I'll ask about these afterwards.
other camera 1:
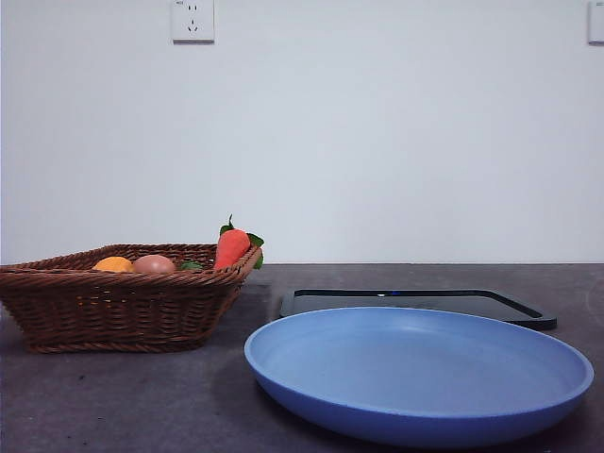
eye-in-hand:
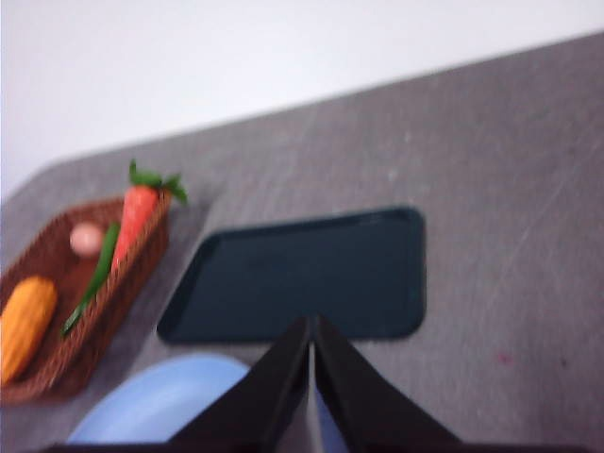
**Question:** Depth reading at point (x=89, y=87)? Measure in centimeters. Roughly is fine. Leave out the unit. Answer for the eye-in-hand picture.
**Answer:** 82

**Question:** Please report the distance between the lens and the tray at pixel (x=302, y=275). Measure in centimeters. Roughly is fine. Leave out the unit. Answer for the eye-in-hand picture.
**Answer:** 43

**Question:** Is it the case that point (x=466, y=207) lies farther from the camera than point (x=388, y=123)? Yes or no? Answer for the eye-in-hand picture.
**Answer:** no

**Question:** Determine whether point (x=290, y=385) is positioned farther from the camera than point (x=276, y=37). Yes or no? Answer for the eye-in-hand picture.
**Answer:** no

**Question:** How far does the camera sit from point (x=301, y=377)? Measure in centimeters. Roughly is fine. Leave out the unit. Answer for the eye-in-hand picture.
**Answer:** 9

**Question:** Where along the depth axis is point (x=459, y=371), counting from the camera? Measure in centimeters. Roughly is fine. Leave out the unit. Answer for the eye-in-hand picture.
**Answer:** 31

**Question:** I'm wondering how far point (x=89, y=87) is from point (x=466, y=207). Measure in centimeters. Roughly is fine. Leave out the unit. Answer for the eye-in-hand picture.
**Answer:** 74

